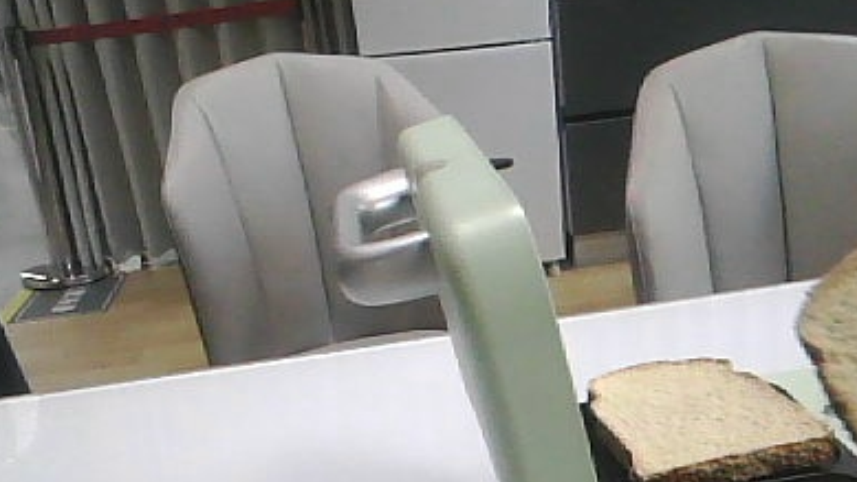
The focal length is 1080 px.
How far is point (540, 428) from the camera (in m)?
0.356
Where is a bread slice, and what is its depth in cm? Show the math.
Location: (692, 423)
Edges: (606, 440), (796, 402)
Size in the image = sqrt((796 - 606)**2 + (440 - 402)**2) = 194 px
True size ~ 10.9 cm
Distance = focal length * true size / size in the image = 1080 * 10.9 / 194 = 60.7 cm
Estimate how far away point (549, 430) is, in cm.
35.7
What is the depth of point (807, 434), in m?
0.560
